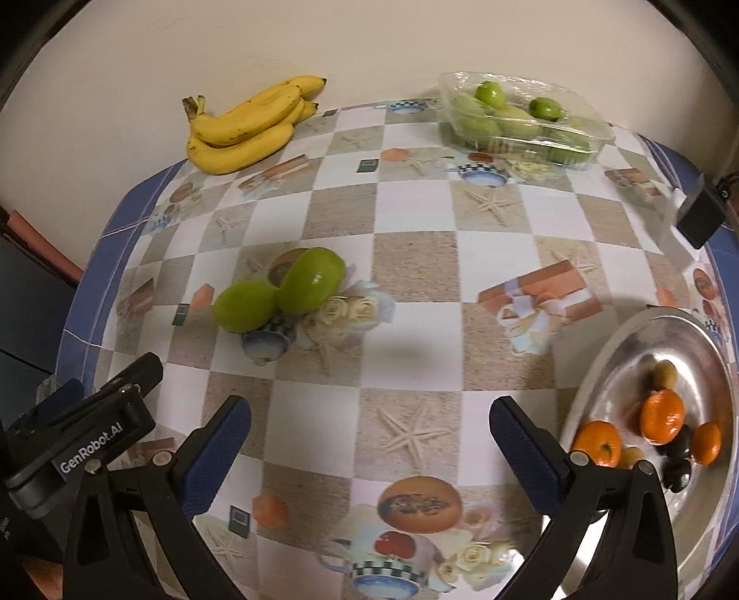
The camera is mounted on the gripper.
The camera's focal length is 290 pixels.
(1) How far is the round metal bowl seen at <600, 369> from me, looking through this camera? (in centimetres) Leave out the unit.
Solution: 12.0
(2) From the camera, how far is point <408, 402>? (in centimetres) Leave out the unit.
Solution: 17.0
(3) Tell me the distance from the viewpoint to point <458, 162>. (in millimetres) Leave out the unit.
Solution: 237
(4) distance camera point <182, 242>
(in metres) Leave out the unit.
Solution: 0.281
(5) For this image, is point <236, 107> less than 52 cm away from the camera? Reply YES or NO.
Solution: YES.
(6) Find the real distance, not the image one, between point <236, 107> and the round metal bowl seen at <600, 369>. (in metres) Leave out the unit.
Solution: 0.483
